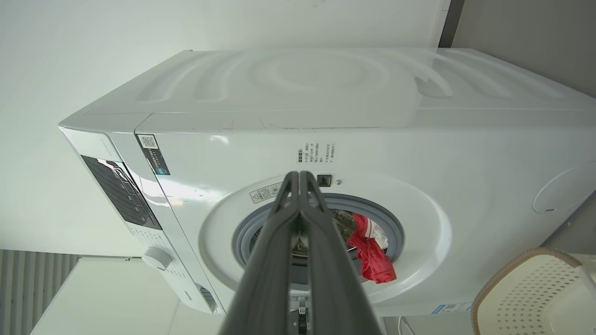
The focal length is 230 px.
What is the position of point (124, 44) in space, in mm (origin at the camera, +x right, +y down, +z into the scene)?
(-581, -405, 756)

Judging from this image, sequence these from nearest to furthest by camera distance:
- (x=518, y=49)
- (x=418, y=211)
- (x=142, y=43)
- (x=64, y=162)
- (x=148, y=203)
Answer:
(x=148, y=203) < (x=418, y=211) < (x=518, y=49) < (x=142, y=43) < (x=64, y=162)

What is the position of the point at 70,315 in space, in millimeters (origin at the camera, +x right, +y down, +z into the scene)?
(-1139, 759, 1079)

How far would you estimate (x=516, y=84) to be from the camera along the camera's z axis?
41.9 centimetres

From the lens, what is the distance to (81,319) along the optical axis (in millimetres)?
1068

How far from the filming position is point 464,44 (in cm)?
71.1

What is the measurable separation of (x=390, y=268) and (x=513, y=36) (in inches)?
24.87

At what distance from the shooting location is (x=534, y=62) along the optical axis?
19.37 inches

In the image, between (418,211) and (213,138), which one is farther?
(418,211)

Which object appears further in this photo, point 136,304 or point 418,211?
point 136,304

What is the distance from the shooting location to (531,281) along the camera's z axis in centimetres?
41.4

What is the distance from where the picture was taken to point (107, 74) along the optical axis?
31.70 inches

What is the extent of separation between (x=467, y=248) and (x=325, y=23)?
29.08 inches

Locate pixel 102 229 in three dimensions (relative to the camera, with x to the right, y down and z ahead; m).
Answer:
(-1.106, 0.370, 1.272)

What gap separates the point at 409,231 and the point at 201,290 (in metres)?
0.503

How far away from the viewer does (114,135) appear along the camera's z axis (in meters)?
0.286

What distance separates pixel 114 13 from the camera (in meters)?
0.700

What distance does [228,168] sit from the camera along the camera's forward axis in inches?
12.46

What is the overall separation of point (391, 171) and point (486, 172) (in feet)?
0.467

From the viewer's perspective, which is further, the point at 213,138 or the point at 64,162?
the point at 64,162

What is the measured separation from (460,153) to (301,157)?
0.698 ft

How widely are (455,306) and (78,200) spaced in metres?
1.660

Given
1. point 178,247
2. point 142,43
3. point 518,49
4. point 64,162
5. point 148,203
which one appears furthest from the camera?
point 64,162
